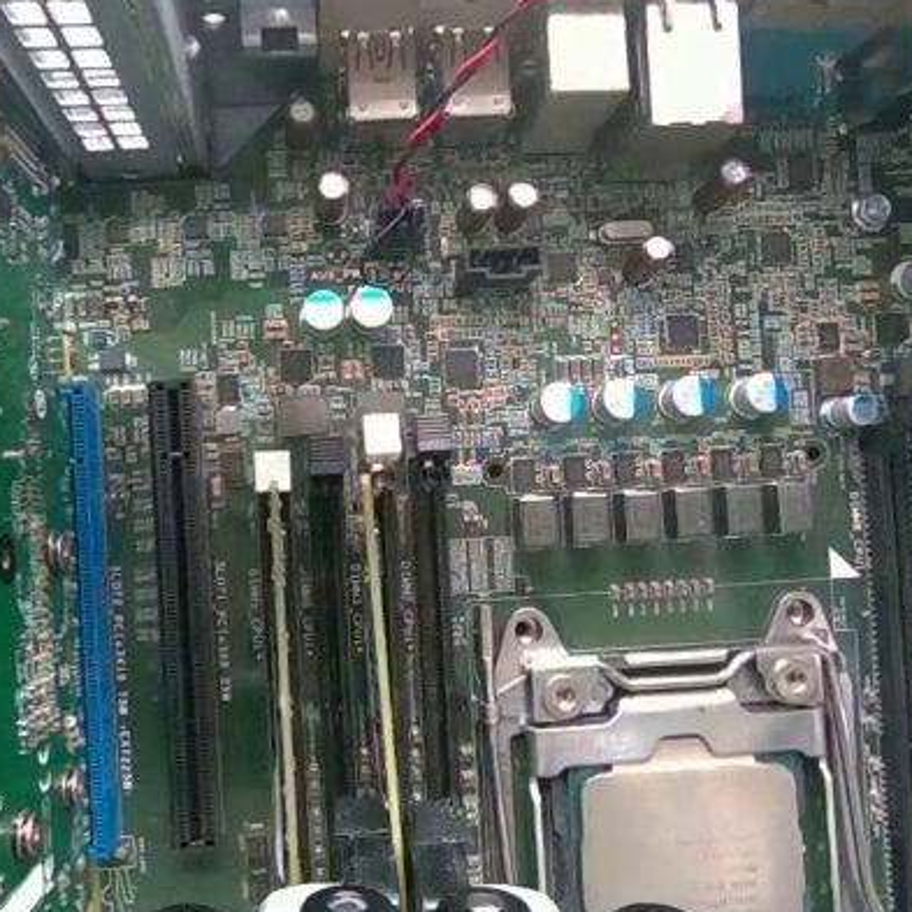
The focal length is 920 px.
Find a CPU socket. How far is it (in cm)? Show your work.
Pixel: (692, 827)
Edge pixels: (492, 807), (861, 787)
Apparent size = √((861 - 492)² + (807 - 787)²) = 370 px
Physical size ≈ 7.6 cm
Depth = focal length × physical size / apparent size = 920 × 7.6 / 370 = 18.9 cm
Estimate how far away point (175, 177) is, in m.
0.19
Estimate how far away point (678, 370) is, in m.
0.19
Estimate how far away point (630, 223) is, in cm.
18.6
